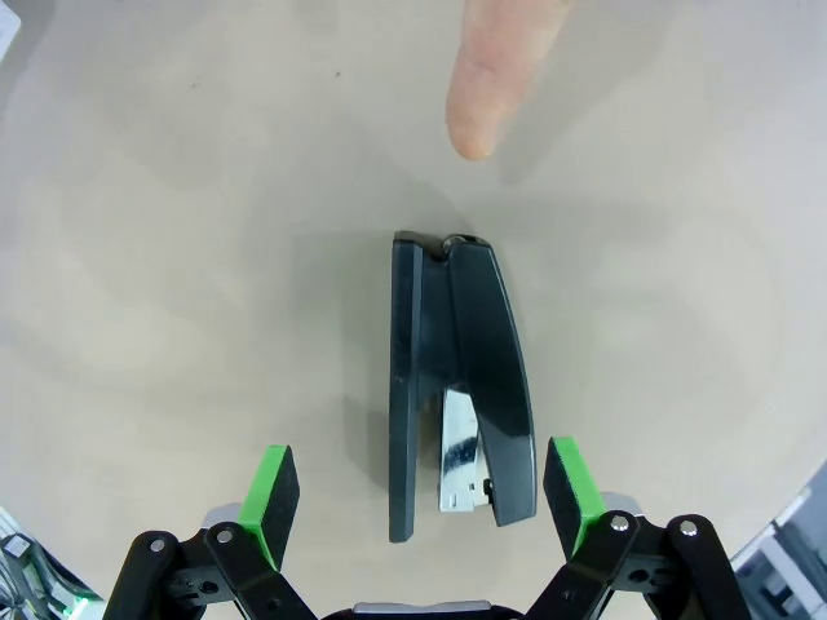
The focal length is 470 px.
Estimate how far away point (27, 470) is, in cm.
22.0
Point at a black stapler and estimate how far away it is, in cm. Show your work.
Position in the image: (455, 345)
Edge pixels: (390, 386), (526, 386)
Size in the image = 526 - 390 = 136 px
Real size: about 4.7 cm
Depth = focal length * real size / size in the image = 470 * 4.7 / 136 = 16.2 cm
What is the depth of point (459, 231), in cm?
17.2
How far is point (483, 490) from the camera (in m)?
0.178
